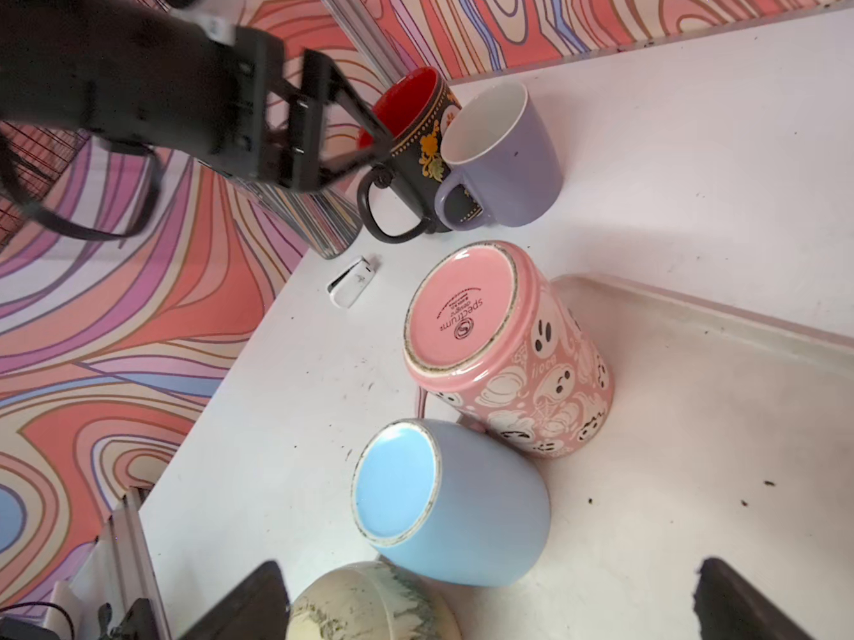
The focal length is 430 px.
Prompt: is the black mug at (x=421, y=173) on the right or left of the robot hand in this shot?
[A] left
[B] right
Response: [A]

Prompt: Horizontally in the frame, is the hand to the right or left of the blue mug at (x=451, y=506)?
[A] left
[B] right
Response: [B]

Prompt: Could you work out how the blue mug at (x=451, y=506) must move to reach the purple mug at (x=497, y=152), in terms of the camera's left/right, up/down and forward/back?
[A] 0.026 metres to the right; 0.212 metres down; 0.141 metres forward
[B] 0.026 metres to the left; 0.212 metres up; 0.141 metres forward
[C] 0.026 metres to the right; 0.212 metres up; 0.141 metres forward
[D] 0.026 metres to the left; 0.212 metres down; 0.141 metres forward
Response: [C]

Prompt: For the blue mug at (x=451, y=506) to reach the black mug at (x=421, y=173), which depth direction relative to the camera is needed: farther or closer?
[A] closer
[B] farther
Response: [B]

Prompt: To place the black mug at (x=421, y=173) at the blue mug at (x=451, y=506), would a person move it down or up in the picture?
[A] down
[B] up
Response: [A]

